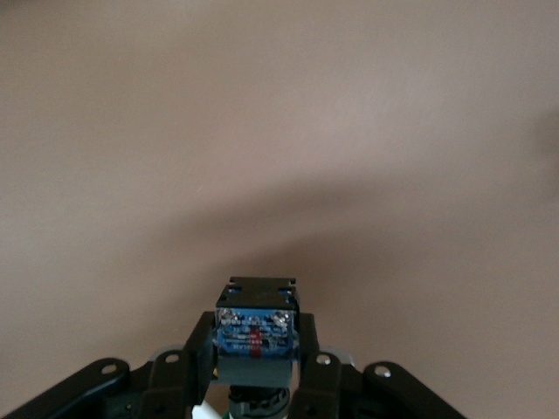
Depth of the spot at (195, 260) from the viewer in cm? Approx. 36.2 cm
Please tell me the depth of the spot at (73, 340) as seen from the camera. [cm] Approx. 39.8 cm
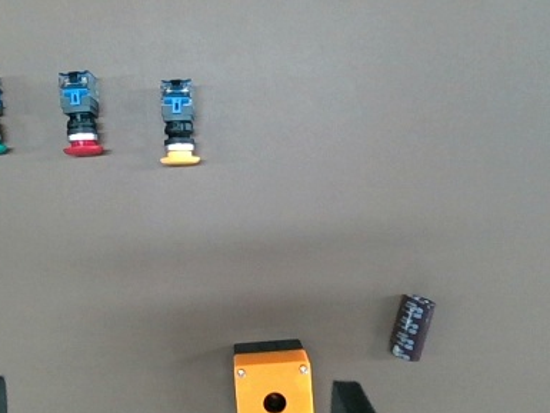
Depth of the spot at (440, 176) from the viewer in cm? Approx. 58.1 cm
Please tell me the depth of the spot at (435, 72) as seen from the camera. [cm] Approx. 56.9 cm
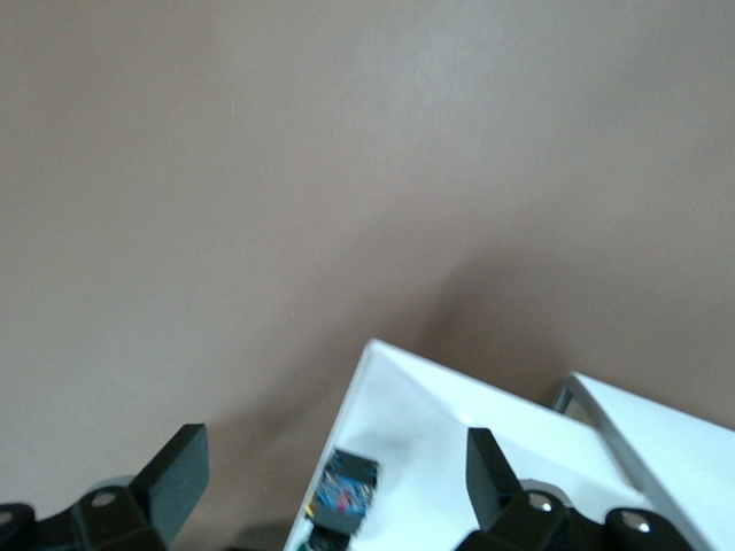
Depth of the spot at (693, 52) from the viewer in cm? Approx. 29.0 cm
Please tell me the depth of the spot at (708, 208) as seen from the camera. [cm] Approx. 31.1 cm
